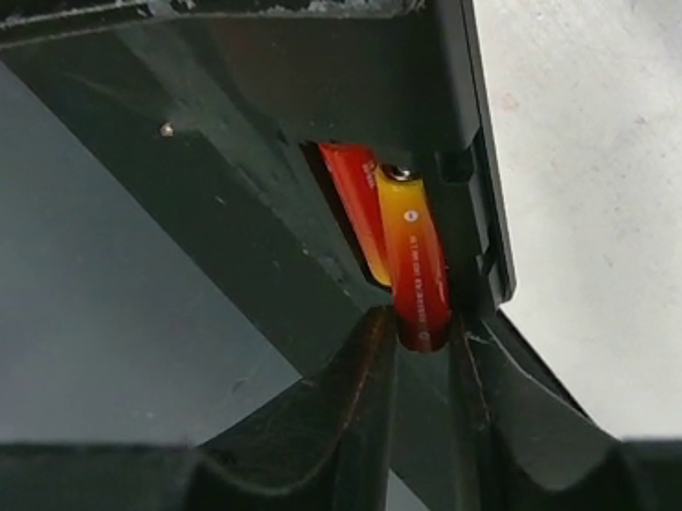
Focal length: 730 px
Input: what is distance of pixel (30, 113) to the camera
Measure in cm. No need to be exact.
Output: 40
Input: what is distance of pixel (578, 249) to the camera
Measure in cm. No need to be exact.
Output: 31
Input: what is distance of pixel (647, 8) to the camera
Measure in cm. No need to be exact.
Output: 24
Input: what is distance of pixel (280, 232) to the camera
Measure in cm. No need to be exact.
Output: 37
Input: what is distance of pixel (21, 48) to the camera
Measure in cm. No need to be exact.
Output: 38
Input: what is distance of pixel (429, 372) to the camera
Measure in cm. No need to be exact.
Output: 39
